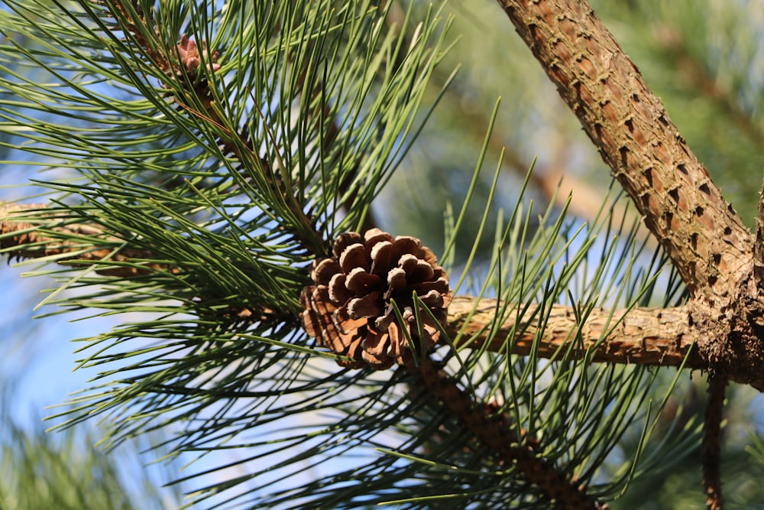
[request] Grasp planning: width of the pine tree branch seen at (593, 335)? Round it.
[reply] Around 2 centimeters
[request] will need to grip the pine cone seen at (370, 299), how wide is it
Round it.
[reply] Around 6 centimeters
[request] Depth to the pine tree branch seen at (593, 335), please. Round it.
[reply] Around 42 centimeters
